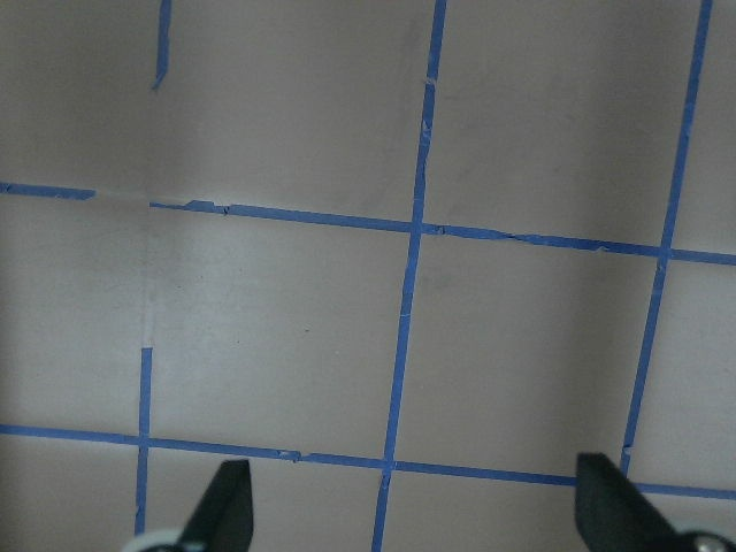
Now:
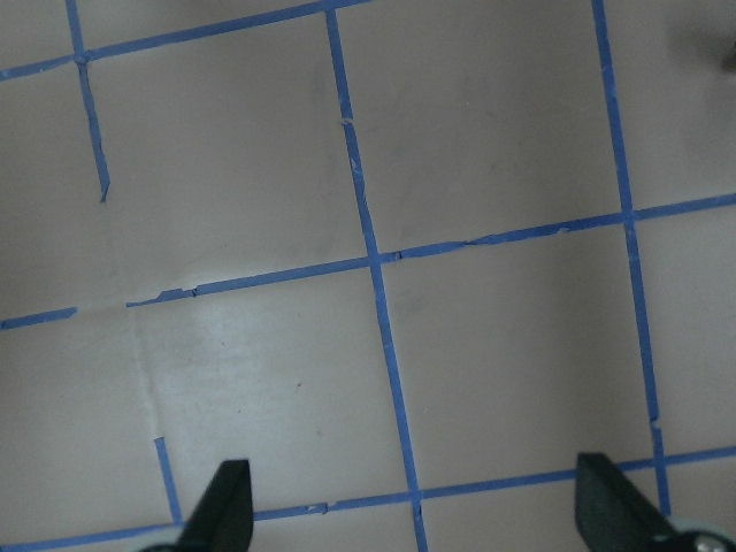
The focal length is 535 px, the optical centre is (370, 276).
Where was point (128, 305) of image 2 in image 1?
[152, 204]
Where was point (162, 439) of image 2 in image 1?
[150, 350]
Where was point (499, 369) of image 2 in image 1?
[504, 364]
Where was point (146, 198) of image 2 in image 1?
[202, 99]
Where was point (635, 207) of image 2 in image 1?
[673, 246]
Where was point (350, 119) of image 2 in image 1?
[434, 80]
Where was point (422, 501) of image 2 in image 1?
[393, 472]
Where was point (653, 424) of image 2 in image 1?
[625, 450]
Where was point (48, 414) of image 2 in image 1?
[34, 294]
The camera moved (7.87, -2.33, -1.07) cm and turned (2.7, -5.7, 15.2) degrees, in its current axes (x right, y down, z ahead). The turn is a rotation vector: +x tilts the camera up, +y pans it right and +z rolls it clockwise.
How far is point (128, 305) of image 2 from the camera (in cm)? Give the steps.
In image 1: (152, 204)
Lens distortion: small
With the camera's turn undone = (152, 204) rotated by (-2.7, 5.7, -15.2) degrees = (204, 282)
Shift in x = 204 − 128 = 76 px
Pixels from centre = 204 − 370 = -166 px
Depth = (focal length × move right − pixels from centre × move ahead) / shift = (535 × 7.87 − (-166) × (-1.07)) / 76 = (4210.45 − 177.62) / 76 = 4032.83 / 76 = 53.1 cm
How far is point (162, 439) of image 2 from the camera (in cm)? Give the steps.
In image 1: (150, 350)
Lens distortion: small
With the camera's turn undone = (150, 350) rotated by (-2.7, 5.7, -15.2) degrees = (237, 420)
Shift in x = 237 − 162 = 75 px
Pixels from centre = 237 − 370 = -133 px
Depth = (focal length × move right − pixels from centre × move ahead) / shift = (535 × 7.87 − (-133) × (-1.07)) / 75 = (4210.45 − 142.31) / 75 = 4068.14 / 75 = 54.2 cm
